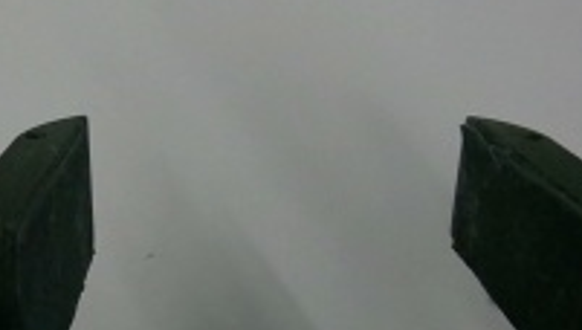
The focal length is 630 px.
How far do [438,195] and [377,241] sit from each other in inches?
0.80

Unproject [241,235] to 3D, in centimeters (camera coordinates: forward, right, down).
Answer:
(14.9, -1.2, 1.6)

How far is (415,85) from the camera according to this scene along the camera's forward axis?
0.569 ft

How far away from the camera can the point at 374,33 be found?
18.0 centimetres

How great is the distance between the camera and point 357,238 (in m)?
0.152

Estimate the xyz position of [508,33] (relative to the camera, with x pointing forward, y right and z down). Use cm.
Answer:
(18.5, 6.1, -3.8)

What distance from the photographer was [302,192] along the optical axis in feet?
0.510

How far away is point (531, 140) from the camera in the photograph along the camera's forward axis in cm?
9.7

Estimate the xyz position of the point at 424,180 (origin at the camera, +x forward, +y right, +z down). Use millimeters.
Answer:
(161, 32, 4)

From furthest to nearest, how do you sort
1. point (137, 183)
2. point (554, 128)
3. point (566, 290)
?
point (554, 128), point (137, 183), point (566, 290)

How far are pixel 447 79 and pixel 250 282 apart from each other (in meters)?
0.078

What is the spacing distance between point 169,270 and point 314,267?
3.3 cm

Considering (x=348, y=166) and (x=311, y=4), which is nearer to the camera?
(x=348, y=166)

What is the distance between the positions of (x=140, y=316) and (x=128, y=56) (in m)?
0.070

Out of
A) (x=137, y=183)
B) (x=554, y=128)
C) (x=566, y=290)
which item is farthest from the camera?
(x=554, y=128)

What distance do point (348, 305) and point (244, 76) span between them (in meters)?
0.065

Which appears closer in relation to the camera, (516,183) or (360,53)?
(516,183)

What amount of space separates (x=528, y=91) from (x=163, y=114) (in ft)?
0.322

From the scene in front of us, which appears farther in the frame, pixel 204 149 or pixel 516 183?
pixel 204 149

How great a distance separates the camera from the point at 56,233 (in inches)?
3.09

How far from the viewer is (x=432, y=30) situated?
0.183m

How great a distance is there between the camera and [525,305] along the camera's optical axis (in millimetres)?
90

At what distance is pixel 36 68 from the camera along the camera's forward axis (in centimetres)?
16.1
